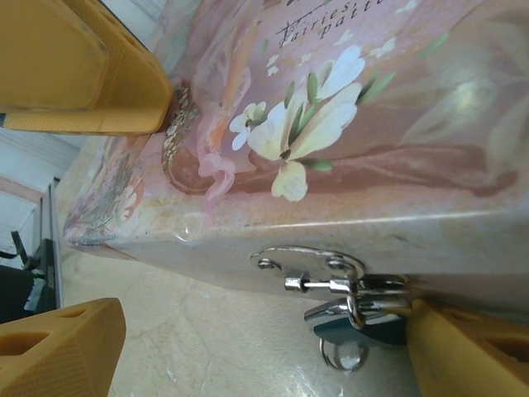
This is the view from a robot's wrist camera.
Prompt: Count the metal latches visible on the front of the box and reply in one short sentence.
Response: There is one metal latch visible.

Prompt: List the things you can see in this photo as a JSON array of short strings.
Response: ["pink box with painted flowers", "metal latch", "metal ring", "yellow gripper parts", "pale glossy surface", "dark object at the left edge"]

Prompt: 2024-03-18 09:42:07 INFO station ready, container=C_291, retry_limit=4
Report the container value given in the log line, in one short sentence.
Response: The container value is C_291.

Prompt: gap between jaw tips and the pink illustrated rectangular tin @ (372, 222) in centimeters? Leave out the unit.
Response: 6.0

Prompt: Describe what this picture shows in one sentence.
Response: A pink box decorated with pale flowers and fitted with a metal latch sits on a glossy cream surface, with yellow gripper parts around the edges of the view.

